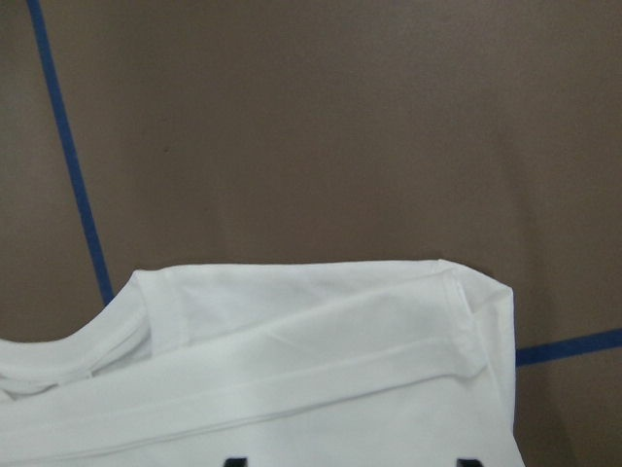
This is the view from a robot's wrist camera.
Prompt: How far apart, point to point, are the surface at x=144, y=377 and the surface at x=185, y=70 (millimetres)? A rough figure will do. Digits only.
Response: 209

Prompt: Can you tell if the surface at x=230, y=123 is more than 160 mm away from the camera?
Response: Yes

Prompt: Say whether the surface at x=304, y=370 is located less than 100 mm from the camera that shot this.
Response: No

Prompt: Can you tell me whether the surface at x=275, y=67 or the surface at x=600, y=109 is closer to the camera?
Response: surface at x=600, y=109

